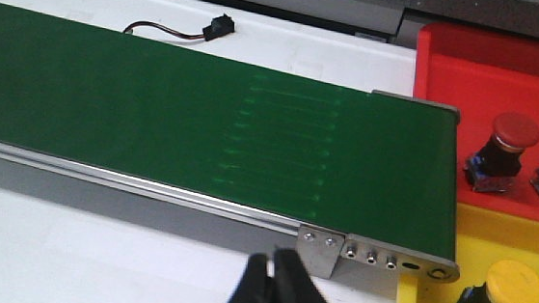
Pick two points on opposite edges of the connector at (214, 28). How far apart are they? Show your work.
Physical size ≈ 3.7 cm
Opposite edges: (203, 32), (232, 22)
Size in pixels = √((232 − 203)² + (32 − 22)²) = 31 px
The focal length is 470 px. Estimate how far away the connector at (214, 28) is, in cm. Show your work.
Depth = focal length × physical size ÷ size in pixels = 470 × 3.7 ÷ 31 = 56.1 cm
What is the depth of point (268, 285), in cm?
9.5
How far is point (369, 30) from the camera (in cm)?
59.3
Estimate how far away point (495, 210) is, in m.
0.403
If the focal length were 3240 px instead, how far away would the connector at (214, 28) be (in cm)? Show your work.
Depth = focal length × physical size ÷ size in pixels = 3240 × 3.7 ÷ 31 = 386.7 cm
